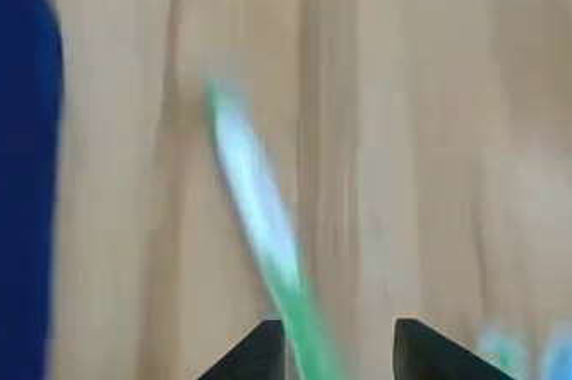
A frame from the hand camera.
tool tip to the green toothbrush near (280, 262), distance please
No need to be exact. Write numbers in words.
Six centimetres.
